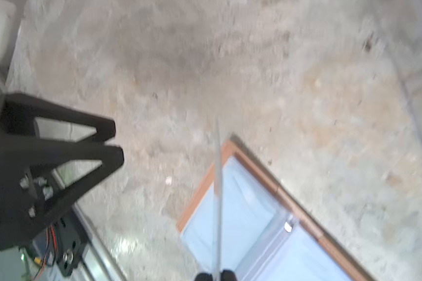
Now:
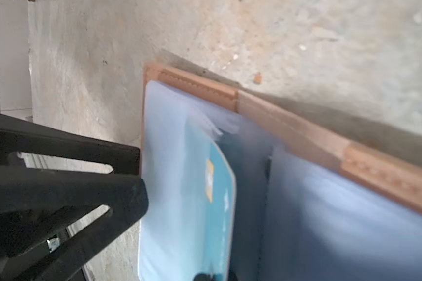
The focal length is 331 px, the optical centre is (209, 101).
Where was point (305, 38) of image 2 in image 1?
[292, 160]
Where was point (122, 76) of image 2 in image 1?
[172, 113]
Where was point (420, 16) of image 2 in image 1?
[327, 173]
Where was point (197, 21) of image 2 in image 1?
[242, 122]
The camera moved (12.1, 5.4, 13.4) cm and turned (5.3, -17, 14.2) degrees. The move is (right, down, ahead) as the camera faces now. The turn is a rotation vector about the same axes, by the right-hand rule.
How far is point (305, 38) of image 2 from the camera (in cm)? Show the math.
Same point in image 1: (292, 160)
Lens distortion: small, but non-square pixels can throw off triangulation
Depth by eye ≈ 8.7 cm
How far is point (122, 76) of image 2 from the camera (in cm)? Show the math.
Same point in image 1: (172, 113)
Lens distortion: small
Corrected for the turn = (172, 113) rotated by (-5.3, 17, -14.2) degrees = (278, 141)
Shift in x = 278 - 122 = 156 px
Pixels from centre = 278 - 209 = 69 px
Depth = (focal length · move right - pixels from centre · move ahead) / shift = (331 · 12.1 - 69 · 13.4) / 156 = (4005.1 - 924.6) / 156 = 3080.5 / 156 = 19.7 cm
